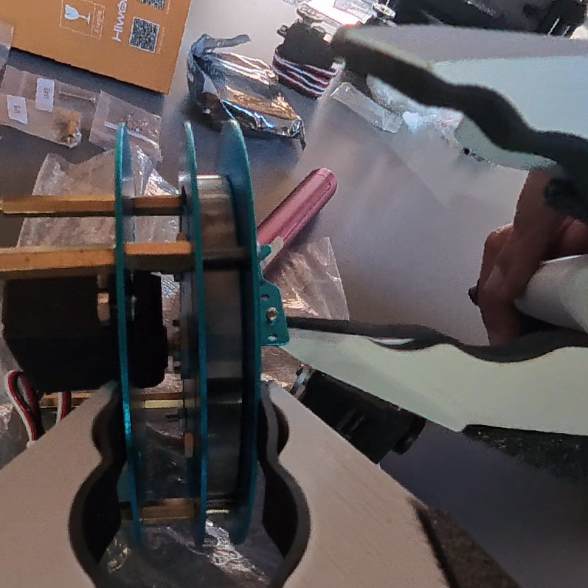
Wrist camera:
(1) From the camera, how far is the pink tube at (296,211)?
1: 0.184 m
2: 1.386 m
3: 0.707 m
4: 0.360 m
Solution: 4: 0.360 m
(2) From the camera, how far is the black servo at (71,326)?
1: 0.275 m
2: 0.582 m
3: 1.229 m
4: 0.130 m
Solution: 4: 0.130 m
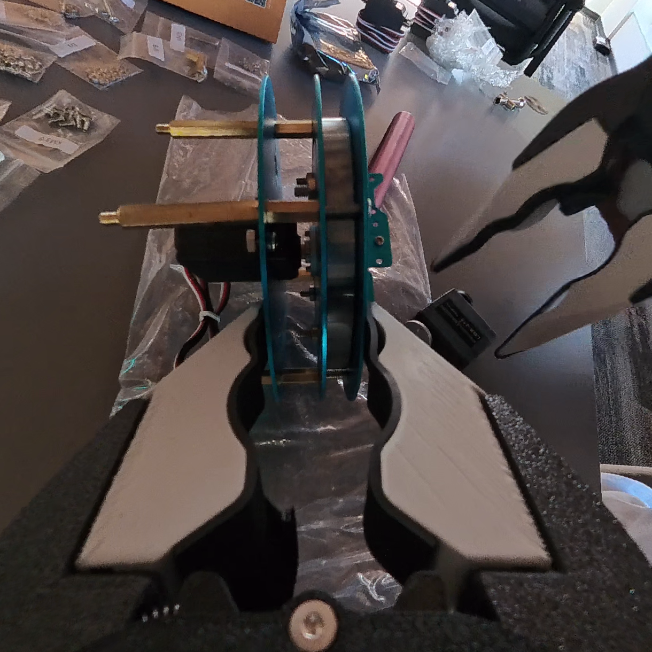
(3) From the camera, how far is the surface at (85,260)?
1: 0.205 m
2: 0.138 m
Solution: 1: 0.205 m
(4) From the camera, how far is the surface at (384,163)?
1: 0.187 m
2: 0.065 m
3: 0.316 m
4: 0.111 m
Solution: 3: 0.316 m
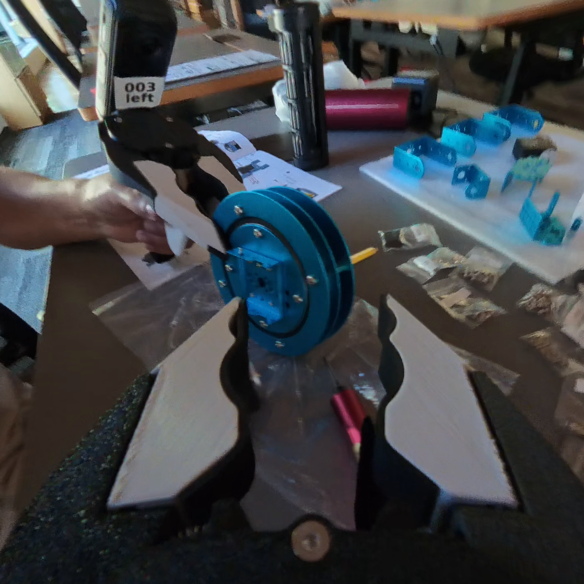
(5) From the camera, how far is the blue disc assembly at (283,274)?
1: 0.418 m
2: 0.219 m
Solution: 2: 0.219 m
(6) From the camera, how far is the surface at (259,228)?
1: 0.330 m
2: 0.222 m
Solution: 2: 0.222 m
